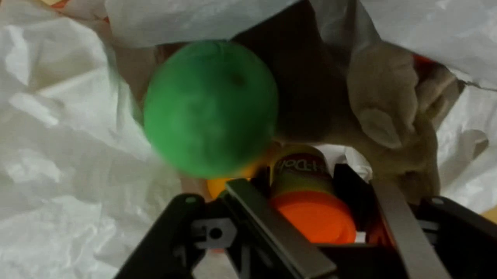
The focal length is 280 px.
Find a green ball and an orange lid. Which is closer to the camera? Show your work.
Green ball: at (211, 105), depth: about 14.6 cm
Orange lid: at (316, 212), depth: about 11.9 cm
Depths: 11.9 < 14.6
Closer to the camera: orange lid
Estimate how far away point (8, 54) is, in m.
0.140
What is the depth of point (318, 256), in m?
0.076
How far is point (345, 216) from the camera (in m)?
0.121
